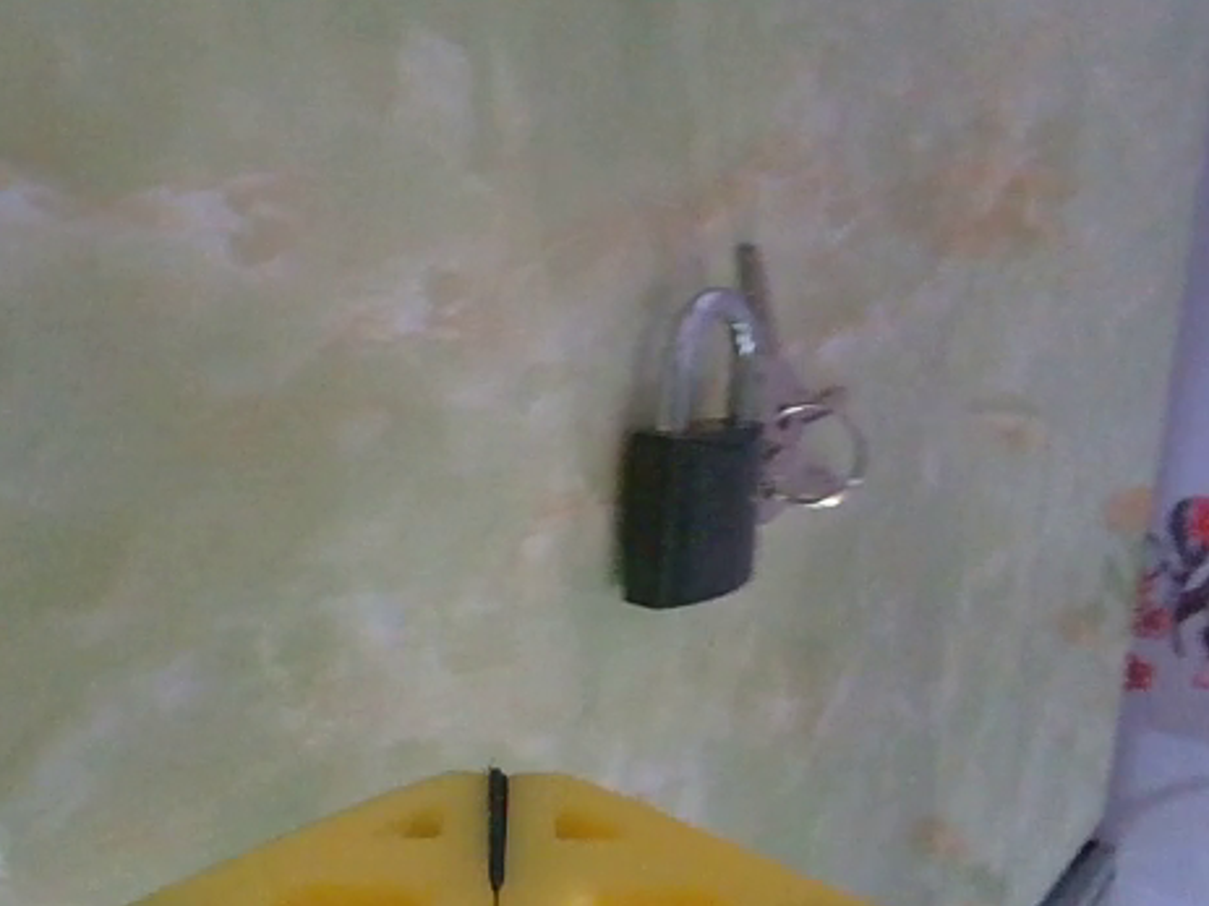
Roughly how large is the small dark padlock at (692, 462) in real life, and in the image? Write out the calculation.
Real size: about 5.0 cm
Opposite edges: (682, 604), (704, 294)
Size in pixels = sqrt((704 - 682)^2 + (604 - 294)^2) = 311 px
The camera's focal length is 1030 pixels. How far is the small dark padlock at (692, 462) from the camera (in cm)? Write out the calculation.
Distance = focal length * real size / size in pixels = 1030 * 5.0 / 311 = 16.6 cm
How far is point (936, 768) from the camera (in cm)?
31.4
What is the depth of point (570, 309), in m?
0.15
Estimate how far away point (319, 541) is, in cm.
12.3
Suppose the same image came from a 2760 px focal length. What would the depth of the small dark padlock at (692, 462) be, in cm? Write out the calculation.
Distance = focal length * real size / size in pixels = 2760 * 5.0 / 311 = 44.4 cm
